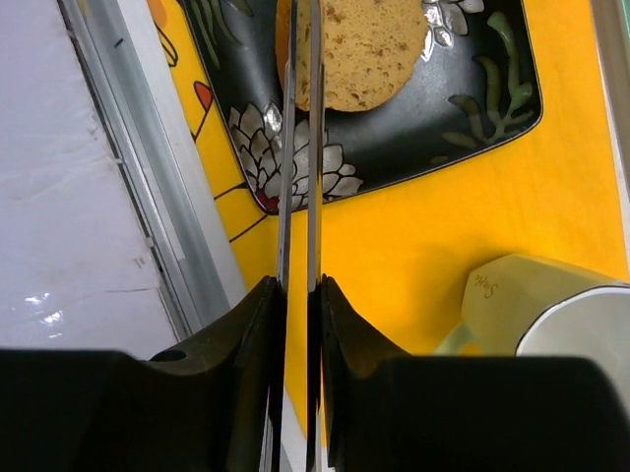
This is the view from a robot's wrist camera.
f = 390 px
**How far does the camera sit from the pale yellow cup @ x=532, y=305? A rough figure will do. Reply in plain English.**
The pale yellow cup @ x=532, y=305 appears at a camera distance of 18 cm.

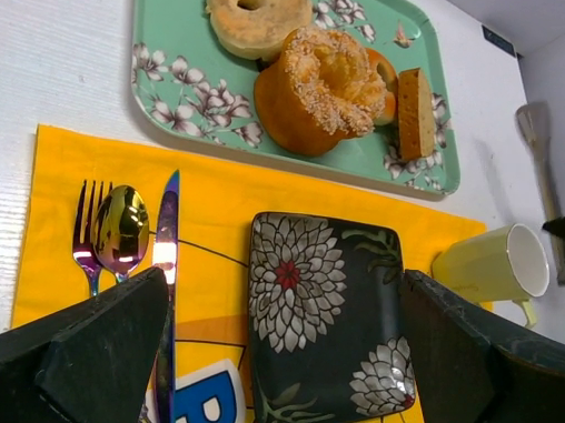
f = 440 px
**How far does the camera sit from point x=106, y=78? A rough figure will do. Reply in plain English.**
Point x=106, y=78 appears at a camera distance of 39 cm.

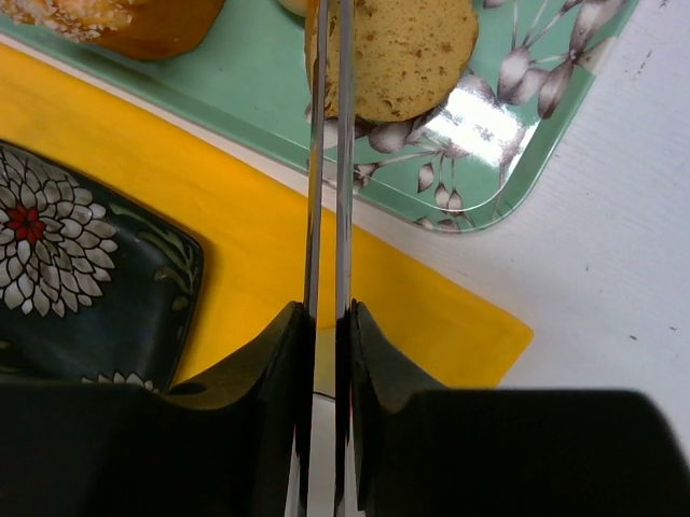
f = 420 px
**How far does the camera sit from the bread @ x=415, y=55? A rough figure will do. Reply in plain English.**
The bread @ x=415, y=55 appears at a camera distance of 21 cm.

